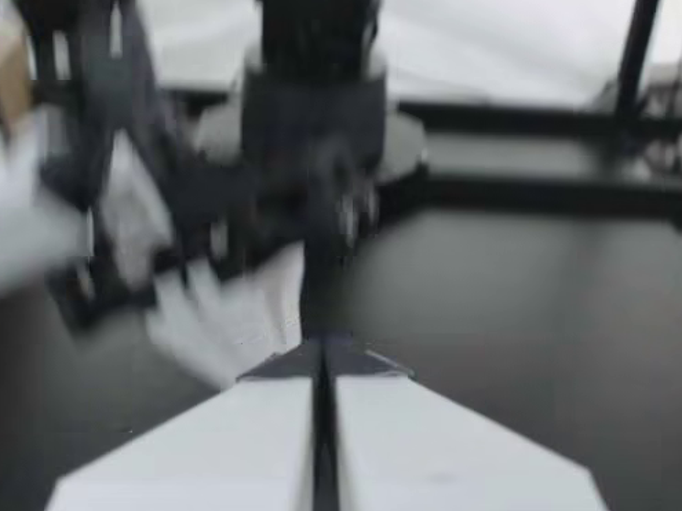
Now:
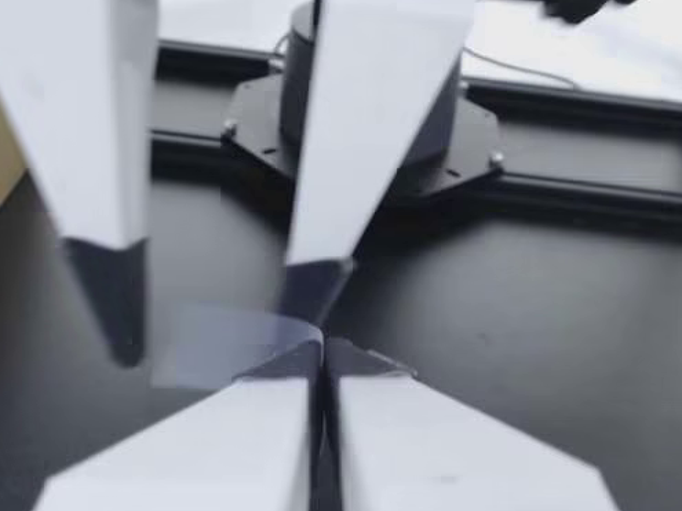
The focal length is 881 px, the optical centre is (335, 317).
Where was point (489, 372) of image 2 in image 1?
[429, 322]
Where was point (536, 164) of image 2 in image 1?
[460, 164]
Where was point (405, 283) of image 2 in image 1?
[357, 262]
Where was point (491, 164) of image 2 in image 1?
[420, 164]
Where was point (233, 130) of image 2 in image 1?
[203, 152]
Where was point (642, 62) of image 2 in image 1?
[546, 75]
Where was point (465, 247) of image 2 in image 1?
[403, 232]
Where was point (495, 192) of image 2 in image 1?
[426, 187]
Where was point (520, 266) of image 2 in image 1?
[449, 243]
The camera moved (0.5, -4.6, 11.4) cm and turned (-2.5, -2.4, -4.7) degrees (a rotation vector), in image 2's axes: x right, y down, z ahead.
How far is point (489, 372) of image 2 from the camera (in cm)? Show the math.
Match in image 1: (429, 322)
Lens distortion: small
Corrected for the turn = (429, 322) rotated by (2.5, 2.4, 4.7) degrees = (467, 293)
Shift in y = 293 - 372 = -79 px
Pixels from centre = 293 - 317 = -24 px
Depth = (focal length * move down - pixels from centre * move ahead) / shift = (881 * (-4.6) - (-24) * 11.4) / (-79) = (-4052.6 - (-273.6)) / (-79) = -3779 / (-79) = 47.8 cm
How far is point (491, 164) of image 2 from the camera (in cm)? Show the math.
Match in image 1: (420, 164)
Lens distortion: small
Corrected for the turn = (420, 164) rotated by (2.5, 2.4, 4.7) degrees = (472, 132)
Shift in y = 132 - 164 = -32 px
Pixels from centre = 132 - 317 = -185 px
Depth = (focal length * move down - pixels from centre * move ahead) / shift = (881 * (-4.6) - (-185) * 11.4) / (-32) = (-4052.6 - (-2109)) / (-32) = -1943.6 / (-32) = 60.7 cm
